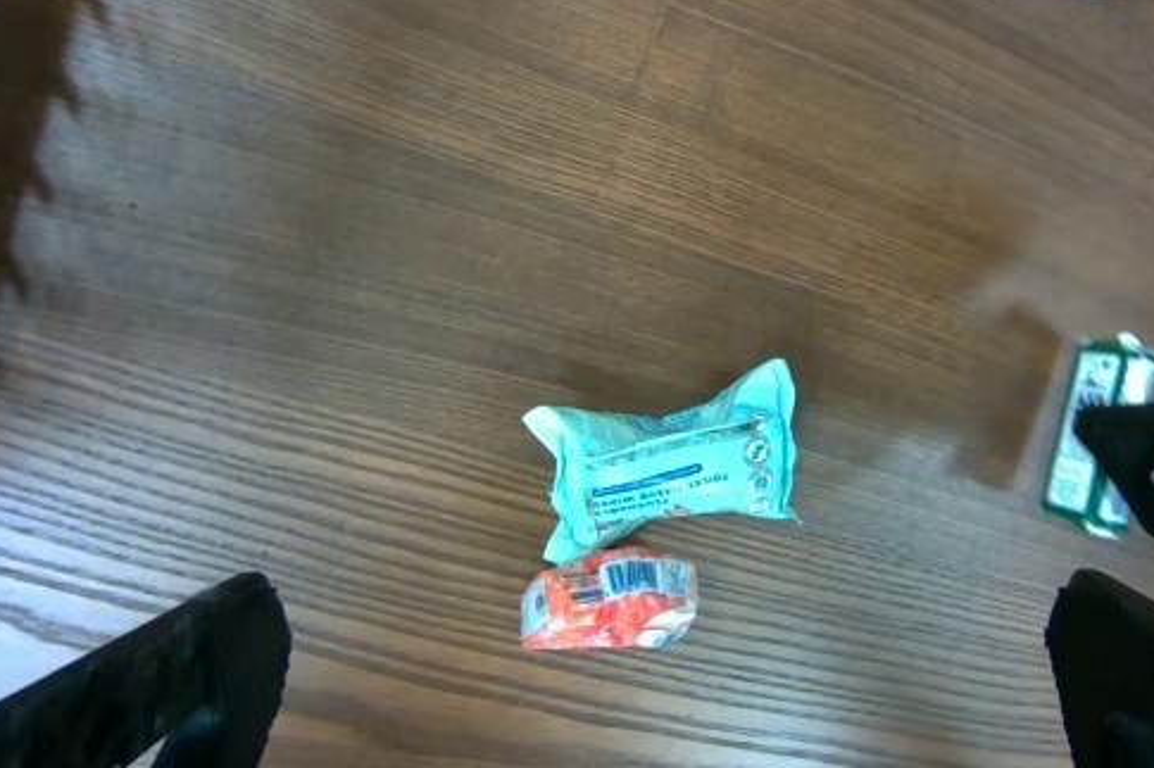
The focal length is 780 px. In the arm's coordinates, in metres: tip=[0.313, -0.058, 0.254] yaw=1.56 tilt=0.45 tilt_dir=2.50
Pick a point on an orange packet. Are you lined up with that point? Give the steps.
Orange packet: pixel (610, 602)
Where the gripper would land: (511, 359)
Gap right in the picture ≈ 0.037 m
Gap up in the picture ≈ -0.100 m
Picture right, in the arm's axes = (cos(yaw), sin(yaw)) = (cos(1.56), sin(1.56)) = (0.011, 1.000)
Picture up, in the arm's axes = (-sin(yaw), cos(yaw)) = (-1.000, 0.011)
Move = gap right · picture right + gap up · picture up = 0.037 · (0.011, 1.000) + (-0.100) · (-1.000, 0.011) = (0.100, 0.036) m
Goal = tip + move = (0.313, -0.058) + (0.100, 0.036) = (0.413, -0.022) m
Distance to move = √(0.100² + 0.036²) = 0.106 m
Lined up (within 0.02 m)? 0.106 ≥ 0.02, so no
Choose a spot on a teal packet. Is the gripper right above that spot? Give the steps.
Teal packet: pixel (700, 460)
Where the gripper would land: (511, 359)
Gap right in the picture ≈ 0.077 m
Gap up in the picture ≈ -0.040 m
Picture right, in the arm's axes = (cos(yaw), sin(yaw)) = (cos(1.56), sin(1.56)) = (0.011, 1.000)
Picture up, in the arm's axes = (-sin(yaw), cos(yaw)) = (-1.000, 0.011)
Move = gap right · picture right + gap up · picture up = 0.077 · (0.011, 1.000) + (-0.040) · (-1.000, 0.011) = (0.041, 0.077) m
Goal = tip + move = (0.313, -0.058) + (0.041, 0.077) = (0.354, 0.019) m
Distance to move = √(0.041² + 0.077²) = 0.087 m
Lined up (within 0.02 m)? 0.087 ≥ 0.02, so no
